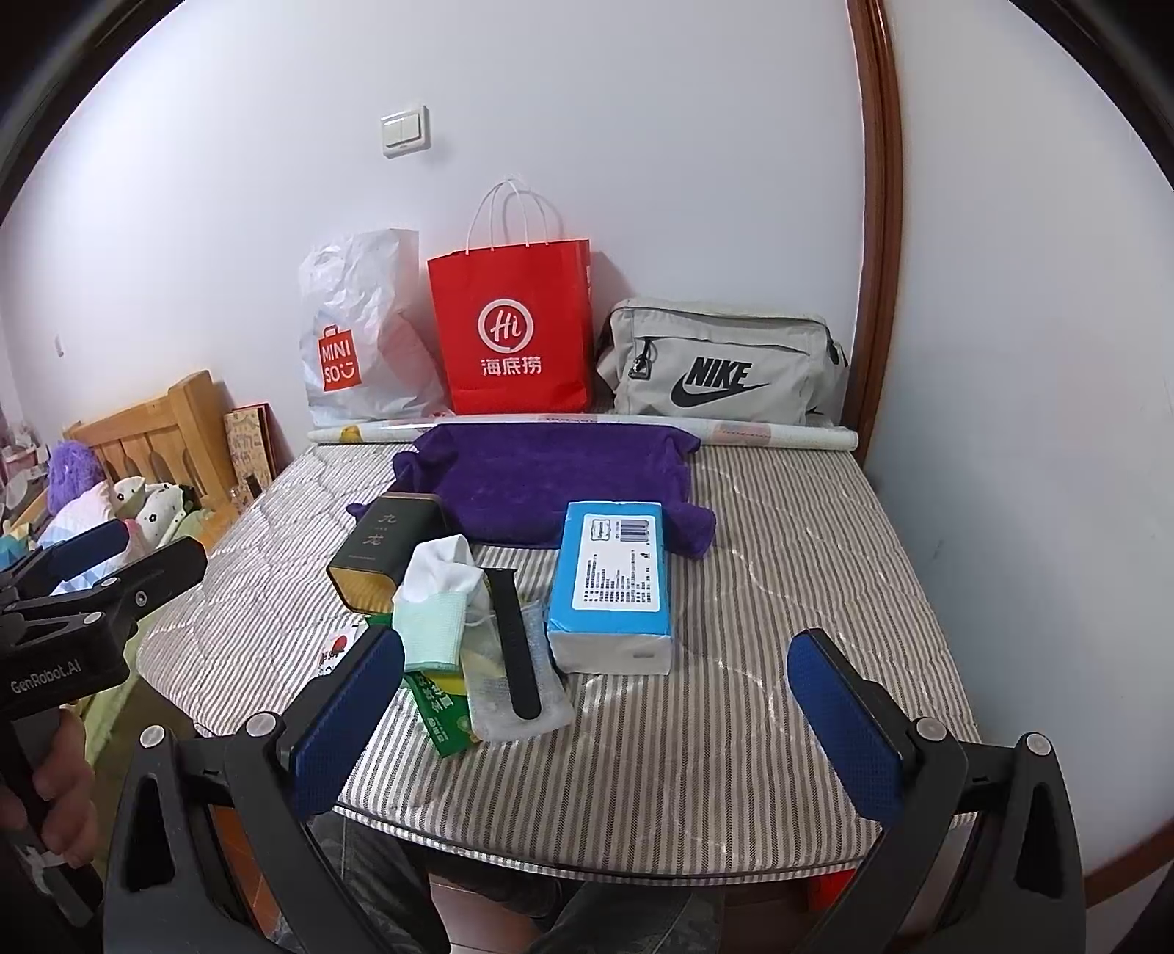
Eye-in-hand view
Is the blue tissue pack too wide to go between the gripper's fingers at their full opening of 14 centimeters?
No

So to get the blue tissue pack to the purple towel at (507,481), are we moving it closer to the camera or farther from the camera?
farther

